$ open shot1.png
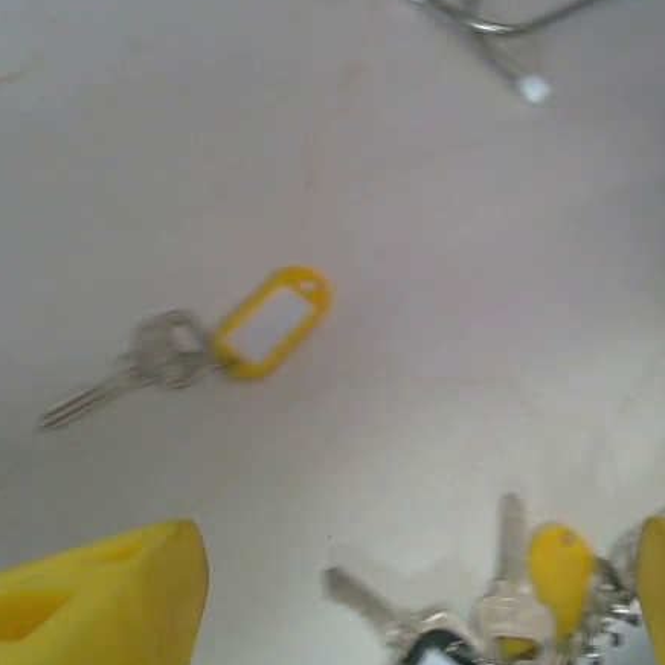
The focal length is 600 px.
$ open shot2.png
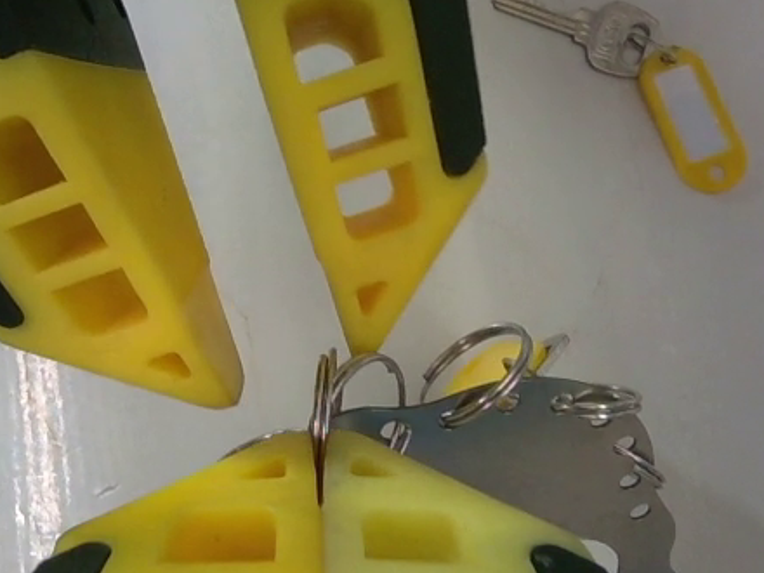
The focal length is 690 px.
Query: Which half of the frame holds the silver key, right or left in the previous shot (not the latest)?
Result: left
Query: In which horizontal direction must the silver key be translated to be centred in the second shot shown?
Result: left
